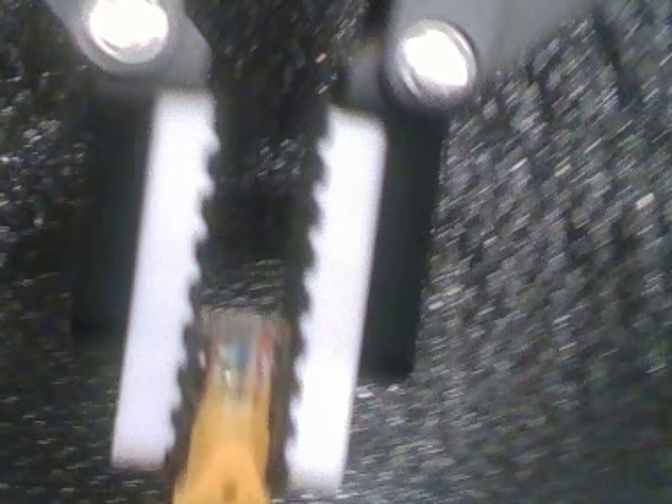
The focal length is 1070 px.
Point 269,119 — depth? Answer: approx. 43.5 cm
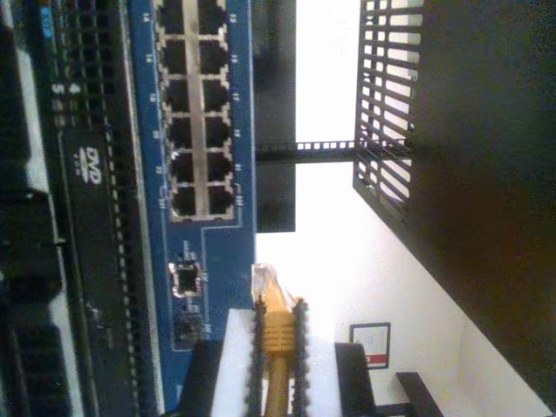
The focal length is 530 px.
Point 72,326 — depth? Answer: approx. 21.6 cm
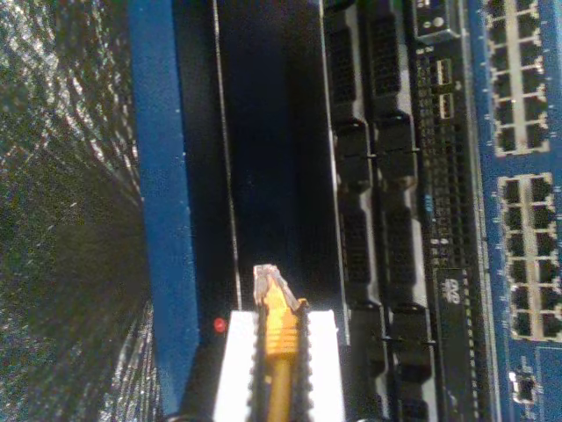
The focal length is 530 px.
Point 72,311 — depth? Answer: approx. 29.2 cm
